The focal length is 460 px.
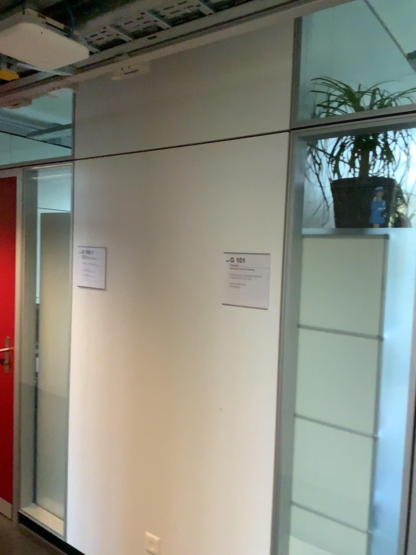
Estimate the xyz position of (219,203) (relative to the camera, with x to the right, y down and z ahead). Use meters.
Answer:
(0.05, -0.27, 1.87)

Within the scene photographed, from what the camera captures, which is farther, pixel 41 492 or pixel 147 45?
pixel 41 492

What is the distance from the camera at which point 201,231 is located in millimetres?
1922

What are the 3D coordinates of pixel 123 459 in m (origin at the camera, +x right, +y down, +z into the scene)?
(-0.41, 0.91, 2.23)

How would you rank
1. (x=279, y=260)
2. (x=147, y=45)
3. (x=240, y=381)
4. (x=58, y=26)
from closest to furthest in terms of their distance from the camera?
(x=58, y=26), (x=147, y=45), (x=279, y=260), (x=240, y=381)

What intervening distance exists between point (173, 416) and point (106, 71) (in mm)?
1423

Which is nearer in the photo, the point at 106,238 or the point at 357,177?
the point at 357,177

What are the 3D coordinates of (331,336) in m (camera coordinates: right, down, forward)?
(0.46, 0.24, 1.72)

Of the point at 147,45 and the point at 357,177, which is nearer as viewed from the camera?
the point at 147,45

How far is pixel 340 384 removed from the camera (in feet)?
5.58

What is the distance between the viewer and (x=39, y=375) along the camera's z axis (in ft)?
9.16

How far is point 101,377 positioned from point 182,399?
526 mm

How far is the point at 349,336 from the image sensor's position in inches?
66.0

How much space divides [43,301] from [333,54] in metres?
2.05

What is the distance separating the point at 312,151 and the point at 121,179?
898 mm

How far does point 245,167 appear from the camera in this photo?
70.5 inches

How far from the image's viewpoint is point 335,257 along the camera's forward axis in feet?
5.60

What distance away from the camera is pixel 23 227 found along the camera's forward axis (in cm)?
275

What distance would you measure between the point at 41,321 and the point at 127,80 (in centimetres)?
148

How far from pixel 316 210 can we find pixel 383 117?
488 mm

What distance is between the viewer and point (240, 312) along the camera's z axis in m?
1.82

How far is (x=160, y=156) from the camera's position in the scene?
6.75 ft

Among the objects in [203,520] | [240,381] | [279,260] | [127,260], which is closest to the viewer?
[279,260]
